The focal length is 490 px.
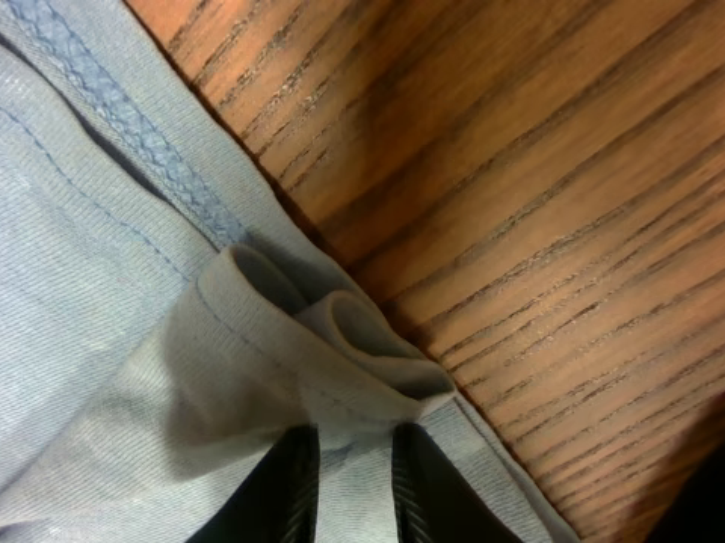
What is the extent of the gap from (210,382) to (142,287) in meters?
0.022

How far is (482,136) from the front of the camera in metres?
0.080

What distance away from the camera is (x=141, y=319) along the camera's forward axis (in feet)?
0.316

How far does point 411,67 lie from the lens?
76 mm

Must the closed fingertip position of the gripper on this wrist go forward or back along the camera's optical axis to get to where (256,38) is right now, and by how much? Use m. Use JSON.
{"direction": "back", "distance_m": 0.020}

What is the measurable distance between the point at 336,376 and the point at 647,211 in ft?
0.202

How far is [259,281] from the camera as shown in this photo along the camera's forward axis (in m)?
0.088

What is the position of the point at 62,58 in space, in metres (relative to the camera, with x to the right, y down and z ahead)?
(-0.048, -0.034, 0.076)

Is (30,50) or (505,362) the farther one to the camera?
(505,362)

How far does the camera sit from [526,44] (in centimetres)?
7.4

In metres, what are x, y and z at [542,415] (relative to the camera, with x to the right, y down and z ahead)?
(0.038, 0.031, 0.105)

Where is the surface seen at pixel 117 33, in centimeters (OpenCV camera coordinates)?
(-3.8, -3.7, 7.5)

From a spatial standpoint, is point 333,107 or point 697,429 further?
point 697,429

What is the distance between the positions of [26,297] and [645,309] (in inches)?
4.74

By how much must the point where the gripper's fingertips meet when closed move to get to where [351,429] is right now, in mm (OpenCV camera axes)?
(0, -3, 4)

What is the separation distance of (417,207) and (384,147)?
0.039ft

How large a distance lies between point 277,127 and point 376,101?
0.055 feet

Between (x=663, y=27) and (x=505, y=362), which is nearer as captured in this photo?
(x=663, y=27)

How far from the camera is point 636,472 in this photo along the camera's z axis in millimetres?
111

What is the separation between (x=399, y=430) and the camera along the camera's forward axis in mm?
95

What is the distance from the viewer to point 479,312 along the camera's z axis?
0.094 m

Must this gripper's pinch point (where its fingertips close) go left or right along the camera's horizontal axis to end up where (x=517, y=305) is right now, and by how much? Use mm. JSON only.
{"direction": "right", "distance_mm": 31}

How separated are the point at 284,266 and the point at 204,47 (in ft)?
0.124

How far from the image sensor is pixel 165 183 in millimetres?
84

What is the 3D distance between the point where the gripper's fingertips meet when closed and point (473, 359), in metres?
0.030
